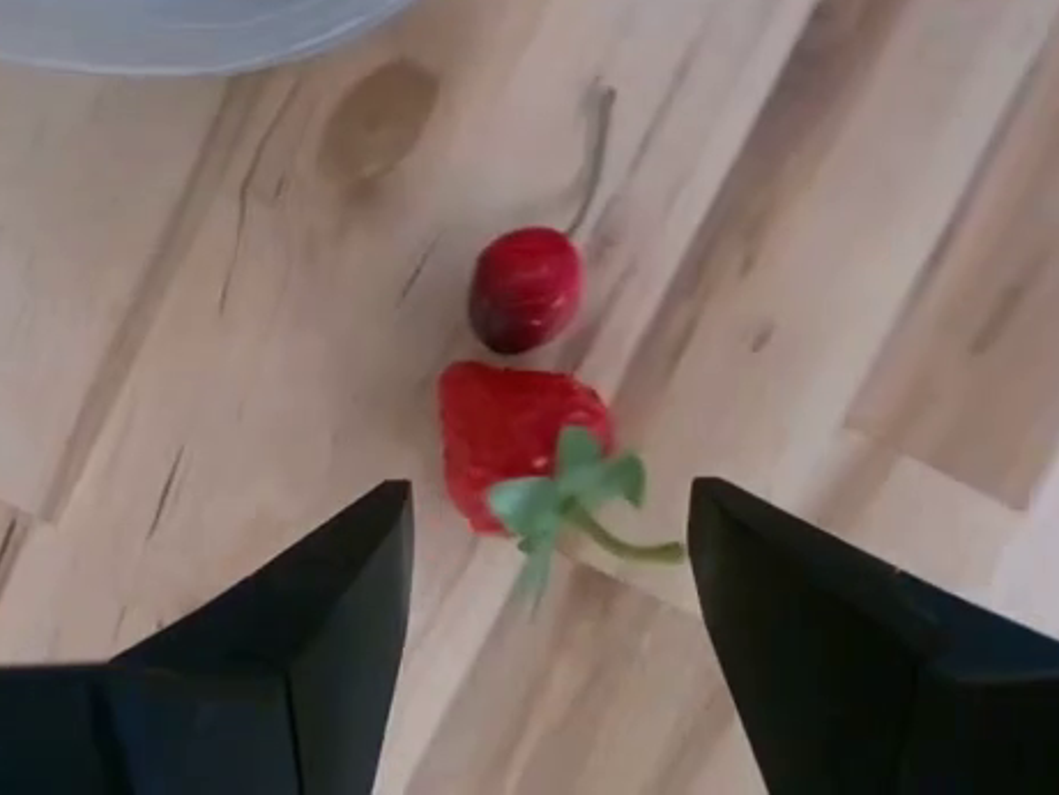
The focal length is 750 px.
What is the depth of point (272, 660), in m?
0.06
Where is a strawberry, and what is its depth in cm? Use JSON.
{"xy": [535, 468], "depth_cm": 12.3}
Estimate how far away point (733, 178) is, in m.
0.15
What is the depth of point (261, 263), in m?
0.15
